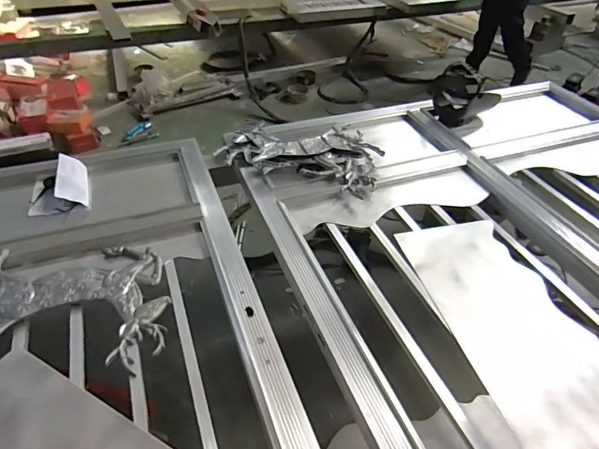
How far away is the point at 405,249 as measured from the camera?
1348mm

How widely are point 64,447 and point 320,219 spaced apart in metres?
0.874

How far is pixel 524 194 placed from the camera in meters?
1.526

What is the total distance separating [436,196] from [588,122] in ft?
3.172

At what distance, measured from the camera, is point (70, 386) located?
936mm

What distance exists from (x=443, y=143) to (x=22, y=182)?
159.0 cm

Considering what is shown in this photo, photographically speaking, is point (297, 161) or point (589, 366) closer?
point (589, 366)

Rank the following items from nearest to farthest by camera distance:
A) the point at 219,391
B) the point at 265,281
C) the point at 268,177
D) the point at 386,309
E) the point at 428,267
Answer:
the point at 386,309, the point at 428,267, the point at 268,177, the point at 219,391, the point at 265,281

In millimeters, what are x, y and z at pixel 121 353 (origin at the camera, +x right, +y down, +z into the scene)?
(-418, 303, 1016)

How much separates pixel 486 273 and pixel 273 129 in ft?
3.129

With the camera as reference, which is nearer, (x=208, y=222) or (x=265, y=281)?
(x=208, y=222)

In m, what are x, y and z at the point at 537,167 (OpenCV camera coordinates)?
(0.891, -0.215, 1.624)

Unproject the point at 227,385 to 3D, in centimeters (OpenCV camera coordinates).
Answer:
(-28.6, 63.7, 171.3)

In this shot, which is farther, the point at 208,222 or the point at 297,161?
the point at 297,161

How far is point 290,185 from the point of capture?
1.499m

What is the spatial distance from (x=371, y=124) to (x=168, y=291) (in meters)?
1.099

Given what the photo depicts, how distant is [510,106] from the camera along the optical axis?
2.024 metres

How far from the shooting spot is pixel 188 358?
103.8 centimetres

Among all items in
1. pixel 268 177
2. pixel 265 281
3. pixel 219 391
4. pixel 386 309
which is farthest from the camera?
pixel 265 281

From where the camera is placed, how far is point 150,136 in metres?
2.775

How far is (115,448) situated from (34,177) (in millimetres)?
1059

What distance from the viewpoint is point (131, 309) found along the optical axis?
1106 millimetres

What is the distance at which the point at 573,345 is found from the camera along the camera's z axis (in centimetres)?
110.5
